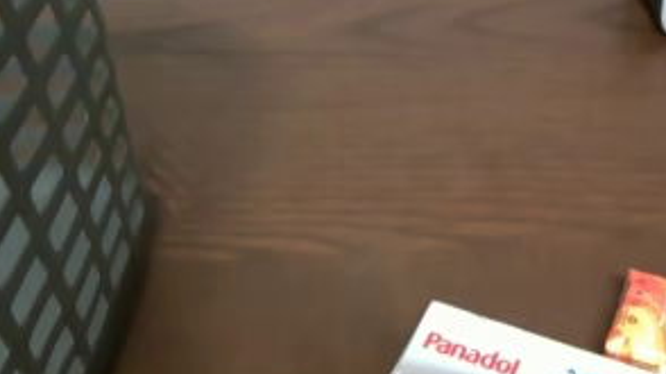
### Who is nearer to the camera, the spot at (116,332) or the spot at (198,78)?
The spot at (116,332)

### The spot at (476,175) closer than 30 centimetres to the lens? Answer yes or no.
No

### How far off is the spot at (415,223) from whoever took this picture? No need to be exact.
Approximately 45 centimetres

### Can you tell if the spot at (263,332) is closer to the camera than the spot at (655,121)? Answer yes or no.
Yes

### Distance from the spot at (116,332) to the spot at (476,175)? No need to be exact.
Approximately 23 centimetres

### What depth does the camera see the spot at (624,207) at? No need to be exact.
Approximately 43 centimetres

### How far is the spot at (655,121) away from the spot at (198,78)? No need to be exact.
Approximately 34 centimetres

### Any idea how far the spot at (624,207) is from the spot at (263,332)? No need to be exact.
Approximately 23 centimetres

